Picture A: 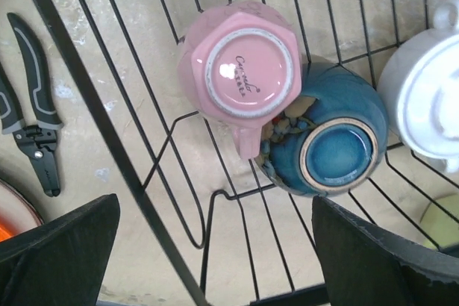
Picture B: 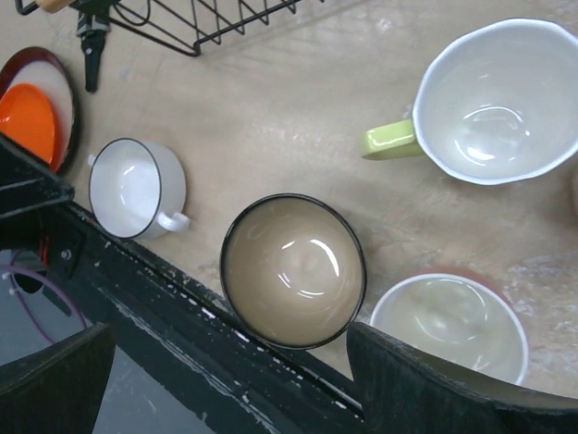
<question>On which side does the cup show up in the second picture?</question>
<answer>Right</answer>
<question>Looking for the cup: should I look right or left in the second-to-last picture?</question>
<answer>Right</answer>
